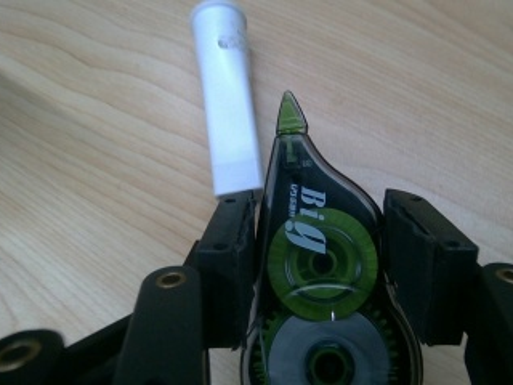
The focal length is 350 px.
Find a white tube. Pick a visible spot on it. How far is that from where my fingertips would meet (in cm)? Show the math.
Where the fingertips would meet: at (317, 212), depth ≈ 11.2 cm
White tube: at (218, 16), depth ≈ 15.0 cm
Ahead = object depth - fingertip depth = 15.0 - 11.2 = 3.8 cm
Right of the fingertips ≈ -3.9 cm
Down from the fingertips ≈ -8.2 cm
Total distance = √(ahead² + right² + down²) = √(3.8² + (-3.9)² + (-8.2)²) = 9.8 cm
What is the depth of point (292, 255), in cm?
8.4
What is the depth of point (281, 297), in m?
0.082
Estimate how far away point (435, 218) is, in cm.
8.0
